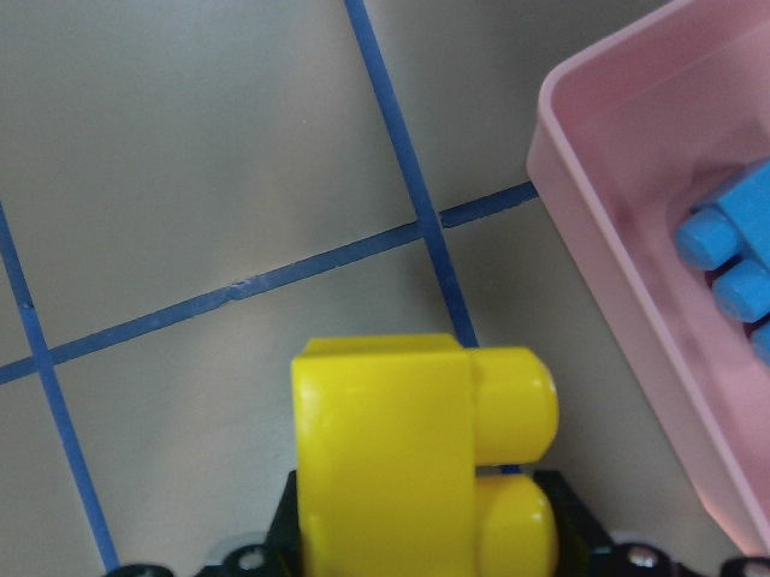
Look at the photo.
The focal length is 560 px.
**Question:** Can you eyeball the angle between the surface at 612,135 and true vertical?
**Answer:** ~89 deg.

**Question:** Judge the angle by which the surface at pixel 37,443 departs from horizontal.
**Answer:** ~0 deg.

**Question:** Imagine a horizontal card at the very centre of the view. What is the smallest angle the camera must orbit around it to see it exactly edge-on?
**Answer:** ~85 deg.

